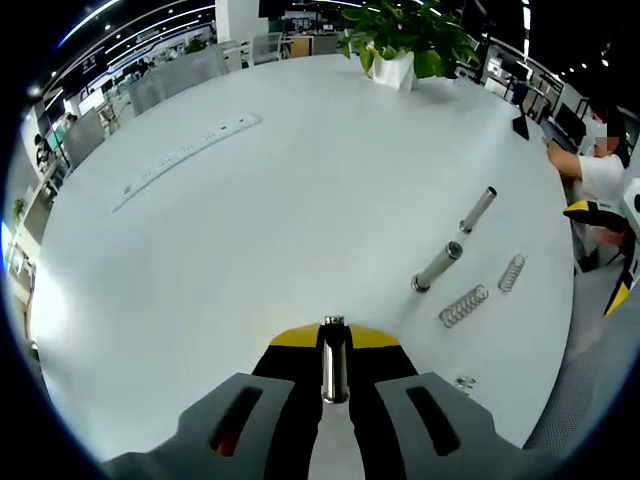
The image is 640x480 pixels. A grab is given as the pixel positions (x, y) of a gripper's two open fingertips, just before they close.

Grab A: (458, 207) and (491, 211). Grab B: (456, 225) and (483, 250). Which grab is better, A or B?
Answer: A

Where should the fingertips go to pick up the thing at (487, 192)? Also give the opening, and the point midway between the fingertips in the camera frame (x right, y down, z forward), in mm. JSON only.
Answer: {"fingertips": [[465, 200], [489, 222]], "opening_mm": 34, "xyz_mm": [148, -23, 171]}

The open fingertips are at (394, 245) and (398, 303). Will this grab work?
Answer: No

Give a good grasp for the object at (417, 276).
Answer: [[419, 253], [450, 287]]

